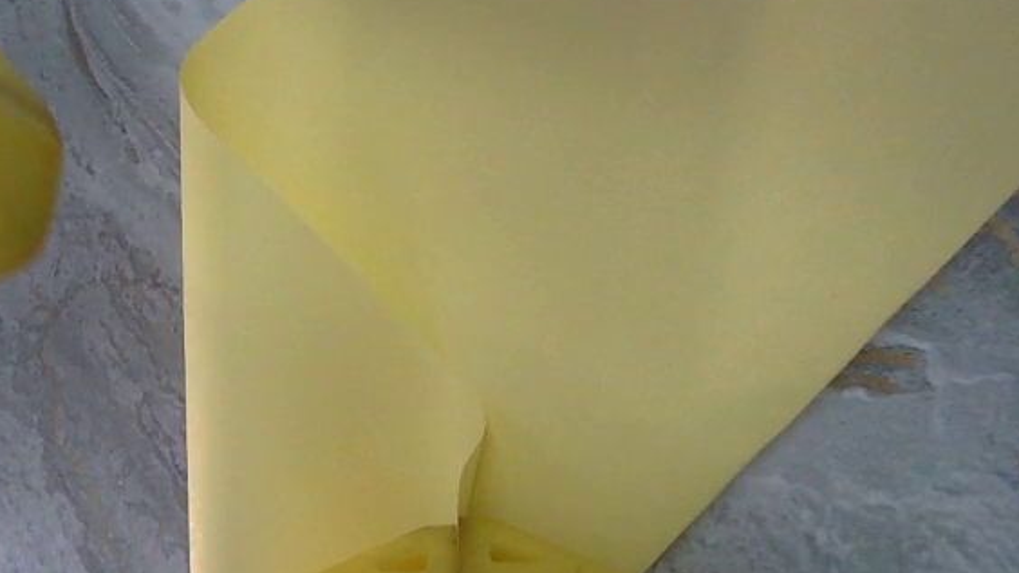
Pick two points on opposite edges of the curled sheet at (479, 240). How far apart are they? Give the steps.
Physical size ~ 11.0 cm
Edges: (185, 240), (963, 240)
Size in the image = 963 - 185 = 778 px
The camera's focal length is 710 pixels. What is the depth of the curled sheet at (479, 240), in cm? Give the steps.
Depth = focal length * physical size / size in the image = 710 * 11.0 / 778 = 10.0 cm
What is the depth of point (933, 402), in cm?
7.6
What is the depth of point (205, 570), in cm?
11.5
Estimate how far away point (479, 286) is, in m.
0.097
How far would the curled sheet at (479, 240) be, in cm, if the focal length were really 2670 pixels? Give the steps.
Depth = focal length * physical size / size in the image = 2670 * 11.0 / 778 = 37.8 cm
